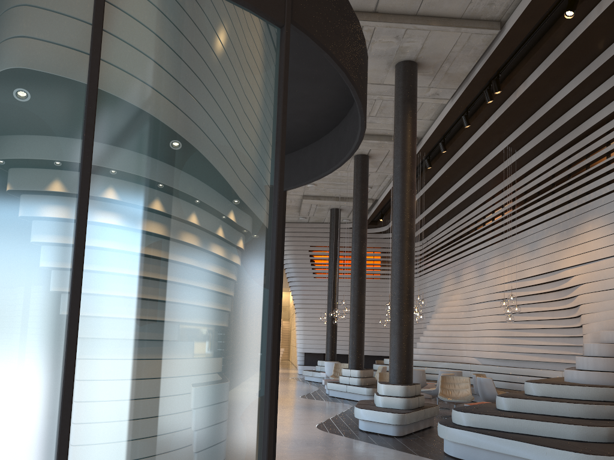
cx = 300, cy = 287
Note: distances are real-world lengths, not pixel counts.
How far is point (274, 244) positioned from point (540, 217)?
10.6 meters

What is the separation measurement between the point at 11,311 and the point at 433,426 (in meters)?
8.29

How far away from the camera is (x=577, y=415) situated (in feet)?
19.8

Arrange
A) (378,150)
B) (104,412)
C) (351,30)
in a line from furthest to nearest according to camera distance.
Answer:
(378,150)
(351,30)
(104,412)

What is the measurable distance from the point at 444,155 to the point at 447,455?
8.44 m

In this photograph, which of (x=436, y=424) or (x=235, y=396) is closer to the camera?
(x=235, y=396)

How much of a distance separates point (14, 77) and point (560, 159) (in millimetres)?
10936

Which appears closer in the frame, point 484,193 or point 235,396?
point 235,396

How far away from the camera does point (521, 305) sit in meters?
12.0

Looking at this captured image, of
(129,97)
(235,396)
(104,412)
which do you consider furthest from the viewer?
(235,396)

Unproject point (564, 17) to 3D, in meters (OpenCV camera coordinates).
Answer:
(3.73, -3.82, 7.48)

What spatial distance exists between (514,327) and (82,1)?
12.4 meters

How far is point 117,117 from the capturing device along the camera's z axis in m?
1.47

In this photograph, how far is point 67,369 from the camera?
4.41 ft

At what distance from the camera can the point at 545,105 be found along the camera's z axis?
9542 mm

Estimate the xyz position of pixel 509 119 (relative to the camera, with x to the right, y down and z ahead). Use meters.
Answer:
(4.07, -3.26, 10.28)

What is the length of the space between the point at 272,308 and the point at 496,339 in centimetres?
1237

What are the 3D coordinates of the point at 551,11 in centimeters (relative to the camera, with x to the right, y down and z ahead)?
(353, -388, 744)

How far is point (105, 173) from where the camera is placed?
1447 mm

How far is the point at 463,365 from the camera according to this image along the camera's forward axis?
14031 millimetres

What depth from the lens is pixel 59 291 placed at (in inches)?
54.1

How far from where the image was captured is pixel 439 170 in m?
13.9

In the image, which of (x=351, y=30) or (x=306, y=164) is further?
(x=306, y=164)
